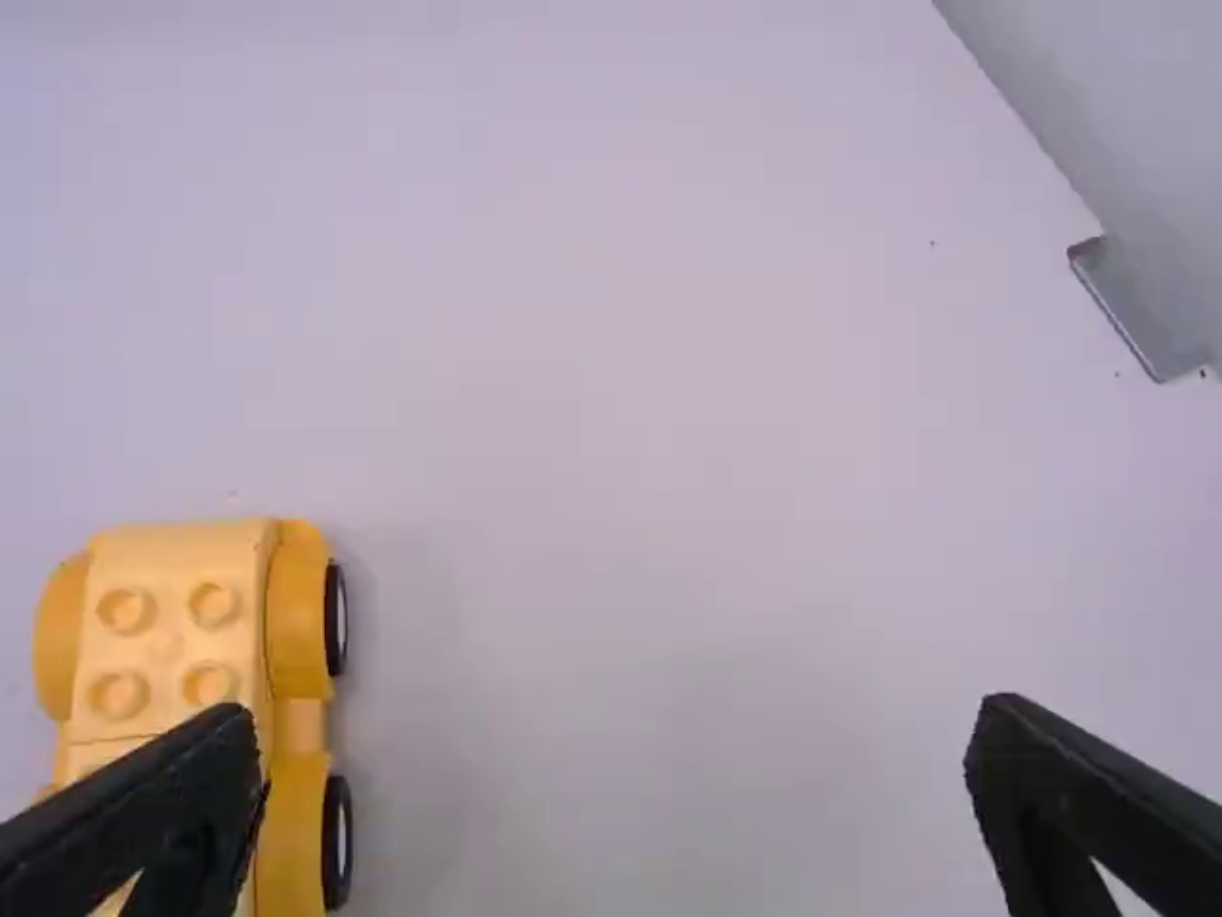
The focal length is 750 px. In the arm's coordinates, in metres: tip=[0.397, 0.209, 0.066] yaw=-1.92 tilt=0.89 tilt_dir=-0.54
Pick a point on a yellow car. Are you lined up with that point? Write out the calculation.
Yellow car: at (167, 621)
Going straight down, the gripper lands at: (529, 770)
Error right in the image ≈ -0.076 m
Error up in the image ≈ 0.025 m
Image right, in the arm's axes = (cos(yaw), sin(yaw)) = (cos(-1.92), sin(-1.92)) = (-0.342, -0.940)
Image up, in the arm's axes = (-sin(yaw), cos(yaw)) = (0.940, -0.342)
Move = error right × image right + error up × image up = -0.076 × (-0.342, -0.940) + 0.025 × (0.940, -0.342) = (0.049, 0.063) m
New position = tip + move = (0.397, 0.209) + (0.049, 0.063) = (0.446, 0.272) m
Length of the move = √(0.049² + 0.063²) = 0.080 m
Lined up (within 0.02 m)? 0.080 ≥ 0.02, so no
